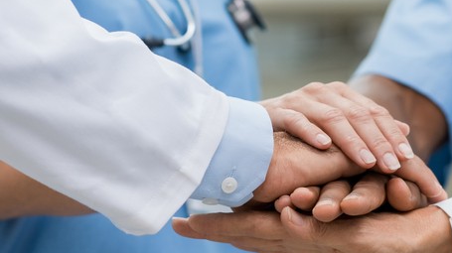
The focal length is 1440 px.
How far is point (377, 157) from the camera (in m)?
1.15
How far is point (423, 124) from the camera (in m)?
1.37
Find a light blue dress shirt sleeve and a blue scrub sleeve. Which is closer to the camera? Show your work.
Light blue dress shirt sleeve: at (236, 159), depth ~ 108.4 cm
Blue scrub sleeve: at (433, 35), depth ~ 139.0 cm
Depths: 108.4 < 139.0
Answer: light blue dress shirt sleeve
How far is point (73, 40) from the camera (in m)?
1.00
